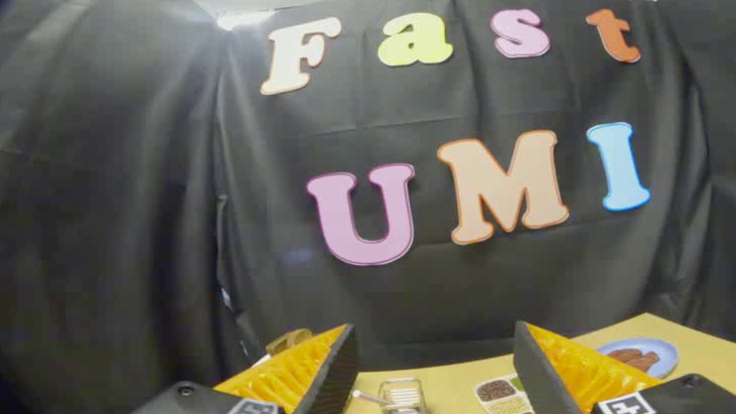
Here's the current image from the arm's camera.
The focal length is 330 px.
* **greater camera distance (pixel (x=672, y=357), pixel (x=477, y=167)):** pixel (x=477, y=167)
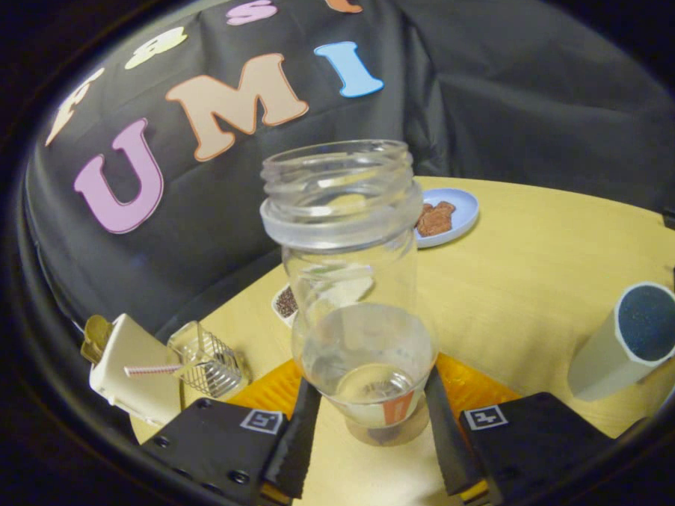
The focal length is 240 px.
* **greater camera distance (pixel (x=571, y=266), pixel (x=236, y=340)):** pixel (x=236, y=340)
